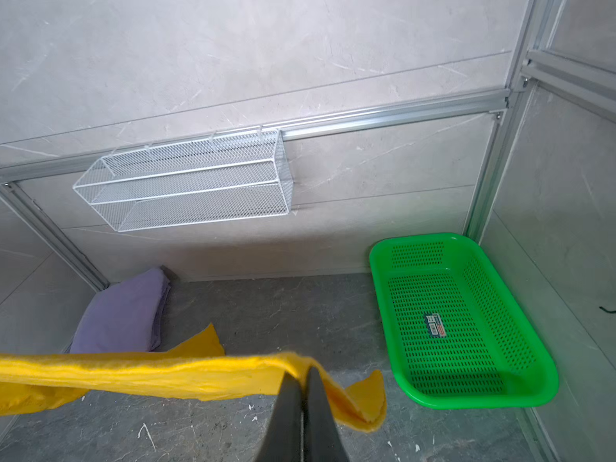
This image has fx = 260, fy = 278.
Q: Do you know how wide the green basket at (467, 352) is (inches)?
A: about 10.9 inches
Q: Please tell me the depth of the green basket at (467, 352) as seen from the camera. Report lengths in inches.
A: about 22.4 inches
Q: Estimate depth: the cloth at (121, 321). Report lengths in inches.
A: about 28.5 inches
